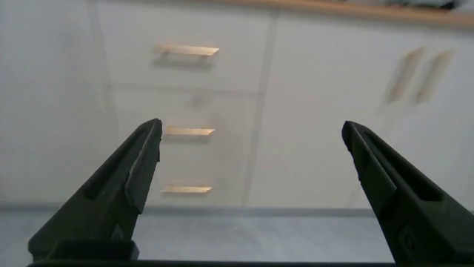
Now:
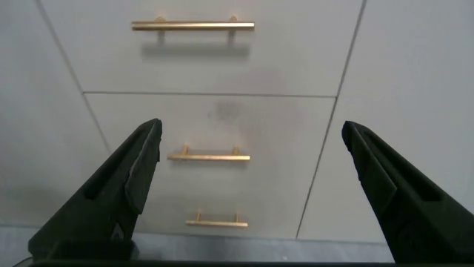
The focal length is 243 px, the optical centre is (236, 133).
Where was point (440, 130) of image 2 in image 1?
[332, 121]
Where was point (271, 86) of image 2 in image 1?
[226, 83]
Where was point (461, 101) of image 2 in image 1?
[339, 100]
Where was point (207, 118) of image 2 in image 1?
[183, 103]
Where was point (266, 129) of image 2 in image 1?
[223, 114]
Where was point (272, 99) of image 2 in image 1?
[227, 91]
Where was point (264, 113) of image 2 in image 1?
[221, 102]
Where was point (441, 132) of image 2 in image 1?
[333, 122]
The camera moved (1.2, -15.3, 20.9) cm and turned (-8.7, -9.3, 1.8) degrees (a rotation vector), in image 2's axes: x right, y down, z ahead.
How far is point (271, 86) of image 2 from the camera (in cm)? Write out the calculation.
Same point in image 1: (226, 83)
Lens distortion: small
Without the rotation = (226, 83) rotated by (8.7, 9.3, -1.8) degrees = (264, 42)
Shift in y = 42 - 86 = -44 px
Pixels from centre = 42 - 133 = -91 px
Depth = (focal length * move down - pixels from centre * move ahead) / shift = (243 * (-15.3) - (-91) * 20.9) / (-44) = (-3717.9 - (-1901.9)) / (-44) = -1816 / (-44) = 41.3 cm
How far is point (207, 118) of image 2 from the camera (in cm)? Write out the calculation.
Same point in image 1: (183, 103)
Lens distortion: small
Without the rotation = (183, 103) rotated by (8.7, 9.3, -1.8) degrees = (221, 67)
Shift in y = 67 - 118 = -51 px
Pixels from centre = 67 - 133 = -66 px
Depth = (focal length * move down - pixels from centre * move ahead) / shift = (243 * (-15.3) - (-66) * 20.9) / (-51) = (-3717.9 - (-1379.4)) / (-51) = -2338.5 / (-51) = 45.9 cm
